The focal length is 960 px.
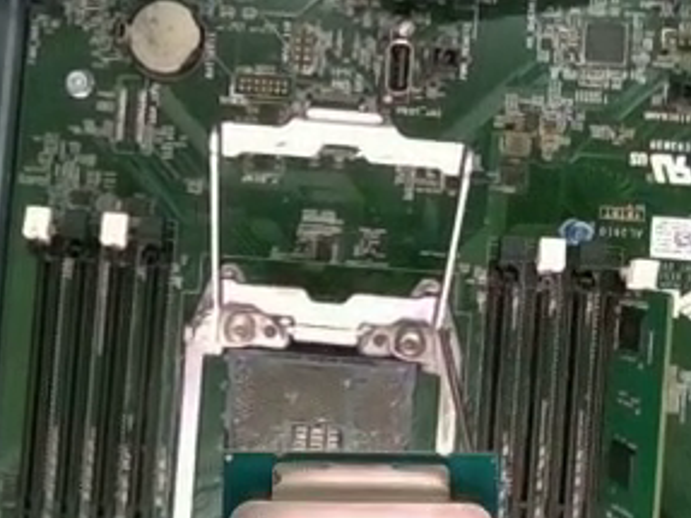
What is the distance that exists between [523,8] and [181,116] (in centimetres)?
10.0

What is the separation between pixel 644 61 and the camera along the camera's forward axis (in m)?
0.267

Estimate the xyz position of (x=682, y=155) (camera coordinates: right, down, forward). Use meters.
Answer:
(0.093, -0.029, 0.267)

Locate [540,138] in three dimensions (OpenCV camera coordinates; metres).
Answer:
(0.054, -0.034, 0.267)

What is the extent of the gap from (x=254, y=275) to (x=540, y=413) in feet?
0.284

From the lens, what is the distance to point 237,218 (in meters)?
0.266

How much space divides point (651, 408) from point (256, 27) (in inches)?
5.69

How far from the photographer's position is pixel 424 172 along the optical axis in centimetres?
26.5

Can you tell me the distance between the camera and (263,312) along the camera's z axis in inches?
10.23

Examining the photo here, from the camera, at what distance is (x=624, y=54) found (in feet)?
0.875

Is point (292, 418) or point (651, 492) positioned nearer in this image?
point (651, 492)

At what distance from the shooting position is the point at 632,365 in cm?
25.0

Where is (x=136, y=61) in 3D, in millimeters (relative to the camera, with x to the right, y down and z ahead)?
(-59, -55, 263)

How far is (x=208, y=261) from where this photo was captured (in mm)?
265

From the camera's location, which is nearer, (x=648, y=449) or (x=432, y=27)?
(x=648, y=449)

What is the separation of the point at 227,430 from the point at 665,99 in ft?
0.497

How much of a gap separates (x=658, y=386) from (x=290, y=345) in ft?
0.311

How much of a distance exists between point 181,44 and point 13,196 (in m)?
0.064

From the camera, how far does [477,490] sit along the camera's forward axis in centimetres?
15.7

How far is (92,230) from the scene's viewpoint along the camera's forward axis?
251 mm

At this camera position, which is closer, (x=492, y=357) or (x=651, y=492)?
(x=651, y=492)
